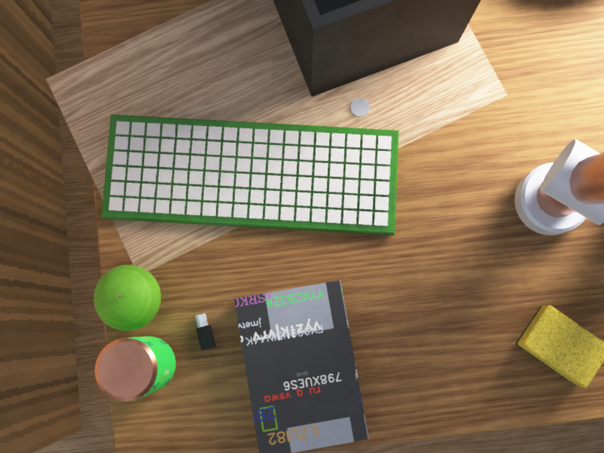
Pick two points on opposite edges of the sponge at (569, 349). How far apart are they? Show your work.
Actual size ≈ 9.2 cm
Endpoints: (529, 322), (598, 369)
Apparent size = sqrt((598 - 529)^2 + (369 - 322)^2) = 83 px
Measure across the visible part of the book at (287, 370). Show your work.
Actual size ≈ 12.6 cm
Endpoints: (247, 378), (354, 359)
Apparent size = sqrt((354 - 247)^2 + (378 - 359)^2) = 109 px
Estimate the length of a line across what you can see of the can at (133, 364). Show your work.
Actual size ≈ 6.4 cm
Endpoints: (122, 338), (147, 394)
Apparent size = sqrt((147 - 122)^2 + (394 - 338)^2) = 61 px
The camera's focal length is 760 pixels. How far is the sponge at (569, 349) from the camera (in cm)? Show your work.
Distance from the camera = focal length * actual size / apparent size = 760 * 9.2 / 83 = 84.2 cm
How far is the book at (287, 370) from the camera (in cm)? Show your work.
Distance from the camera = focal length * actual size / apparent size = 760 * 12.6 / 109 = 87.9 cm
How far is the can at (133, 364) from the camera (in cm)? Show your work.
Distance from the camera = focal length * actual size / apparent size = 760 * 6.4 / 61 = 79.7 cm
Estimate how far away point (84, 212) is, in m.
1.612
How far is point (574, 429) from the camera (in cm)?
155.1
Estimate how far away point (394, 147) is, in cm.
93.7
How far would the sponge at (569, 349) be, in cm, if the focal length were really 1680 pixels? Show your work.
Distance from the camera = focal length * actual size / apparent size = 1680 * 9.2 / 83 = 186.2 cm
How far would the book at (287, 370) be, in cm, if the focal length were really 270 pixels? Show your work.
Distance from the camera = focal length * actual size / apparent size = 270 * 12.6 / 109 = 31.2 cm
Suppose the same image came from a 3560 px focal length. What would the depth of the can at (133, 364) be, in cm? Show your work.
Distance from the camera = focal length * actual size / apparent size = 3560 * 6.4 / 61 = 373.5 cm
